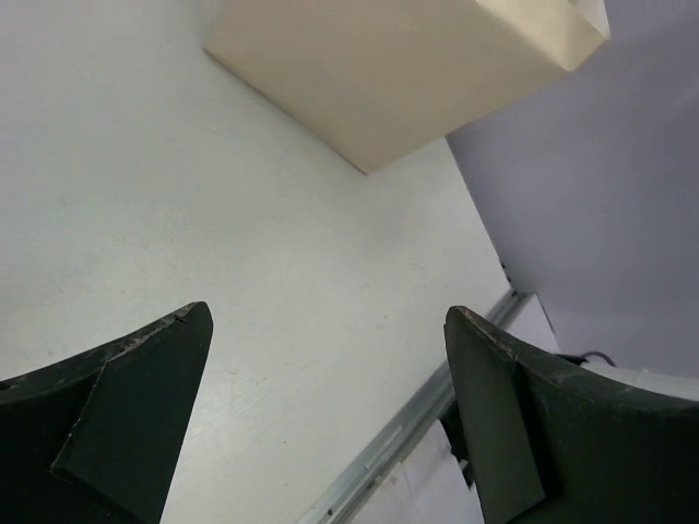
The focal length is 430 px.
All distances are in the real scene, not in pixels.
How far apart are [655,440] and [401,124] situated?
480mm

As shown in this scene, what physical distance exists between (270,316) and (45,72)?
0.29 metres

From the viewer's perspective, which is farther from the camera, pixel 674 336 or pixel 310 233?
pixel 674 336

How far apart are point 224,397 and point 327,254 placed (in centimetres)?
20.2

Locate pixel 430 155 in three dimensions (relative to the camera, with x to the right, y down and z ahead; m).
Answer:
(0.150, -0.184, 0.715)

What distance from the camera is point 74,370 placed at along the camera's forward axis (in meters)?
0.09

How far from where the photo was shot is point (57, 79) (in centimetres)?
35.9

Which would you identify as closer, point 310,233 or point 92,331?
point 92,331

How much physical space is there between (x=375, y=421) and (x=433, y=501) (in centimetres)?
13.5

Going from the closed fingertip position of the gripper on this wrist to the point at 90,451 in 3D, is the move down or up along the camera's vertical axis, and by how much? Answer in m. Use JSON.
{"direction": "down", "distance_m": 0.019}

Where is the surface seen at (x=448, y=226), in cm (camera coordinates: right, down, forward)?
(17.4, -6.4, 69.6)

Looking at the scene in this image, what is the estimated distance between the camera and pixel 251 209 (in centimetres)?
45.7

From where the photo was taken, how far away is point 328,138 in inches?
21.13

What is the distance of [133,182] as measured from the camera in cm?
38.1

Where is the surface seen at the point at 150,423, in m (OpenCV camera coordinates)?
(-0.047, 0.039, 0.105)

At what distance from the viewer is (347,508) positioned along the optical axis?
1.474ft

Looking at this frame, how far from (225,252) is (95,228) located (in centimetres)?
11.6

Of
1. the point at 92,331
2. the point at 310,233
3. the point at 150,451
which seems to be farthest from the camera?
the point at 310,233

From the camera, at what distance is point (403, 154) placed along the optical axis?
1.762 ft

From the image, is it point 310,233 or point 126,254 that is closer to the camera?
point 126,254

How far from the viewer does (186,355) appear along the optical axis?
12.9 centimetres

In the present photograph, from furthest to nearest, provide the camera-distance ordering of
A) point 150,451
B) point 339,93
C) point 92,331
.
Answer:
point 339,93
point 92,331
point 150,451

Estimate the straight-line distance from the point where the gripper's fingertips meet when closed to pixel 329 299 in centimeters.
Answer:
34.9

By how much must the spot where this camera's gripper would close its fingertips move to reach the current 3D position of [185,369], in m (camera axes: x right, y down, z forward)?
(-0.041, 0.014, -0.022)

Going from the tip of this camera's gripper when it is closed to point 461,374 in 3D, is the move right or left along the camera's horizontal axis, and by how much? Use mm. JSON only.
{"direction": "right", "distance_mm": 42}

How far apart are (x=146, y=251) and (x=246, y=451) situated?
201 millimetres

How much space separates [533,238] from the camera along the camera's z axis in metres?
0.80
